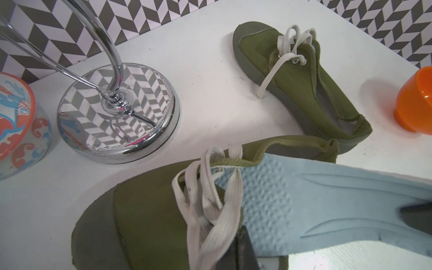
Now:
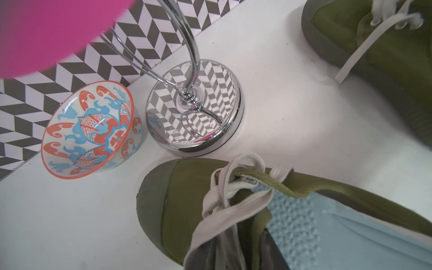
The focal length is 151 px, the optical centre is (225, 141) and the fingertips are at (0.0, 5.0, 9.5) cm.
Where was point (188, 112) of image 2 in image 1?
[117, 116]
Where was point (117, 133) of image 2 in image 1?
[10, 138]
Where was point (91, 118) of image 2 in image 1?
out of view
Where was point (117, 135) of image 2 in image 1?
[11, 140]
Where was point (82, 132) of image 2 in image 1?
out of view
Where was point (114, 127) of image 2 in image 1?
[6, 129]
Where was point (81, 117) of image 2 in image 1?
out of view
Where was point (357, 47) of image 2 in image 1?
[268, 72]
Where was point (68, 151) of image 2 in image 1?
out of view
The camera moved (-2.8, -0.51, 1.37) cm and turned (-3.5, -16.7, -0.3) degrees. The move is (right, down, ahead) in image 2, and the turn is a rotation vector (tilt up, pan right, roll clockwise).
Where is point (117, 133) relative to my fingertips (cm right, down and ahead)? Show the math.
Same point in image 1: (10, 138)
Lens distortion: small
Corrected for the turn = (10, 138) rotated by (3.5, 16.7, 0.3) degrees = (106, 130)
Parallax in x = 106 - 117 = -11 px
Pixels from centre = 106 - 225 = -119 px
Depth = (focal length × move right - pixels from centre × move ahead) / parallax = (151 × (-2.8) - (-119) × 1.37) / (-11) = (-422.8 - (-163.03)) / (-11) = -259.77 / (-11) = 23.6 cm
Right of the camera ≈ -17.0 cm
Down from the camera ≈ -1.1 cm
From the fingertips = (right, down, depth) - fingertips = (-17.0, -1.1, 23.6) - (0.0, 5.0, 9.5) = (-17.0, -6.1, 14.1) cm
Between the fingers? no
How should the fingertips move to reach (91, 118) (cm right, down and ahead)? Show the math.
Same point in image 1: out of view, so can't triangulate
Depth by eye ≈ 22.0 cm
Right of the camera ≈ -19.6 cm
Down from the camera ≈ -3.2 cm
From the fingertips = (right, down, depth) - fingertips = (-19.6, -3.2, 22.0) - (0.0, 5.0, 9.5) = (-19.6, -8.2, 12.5) cm
Between the fingers? no
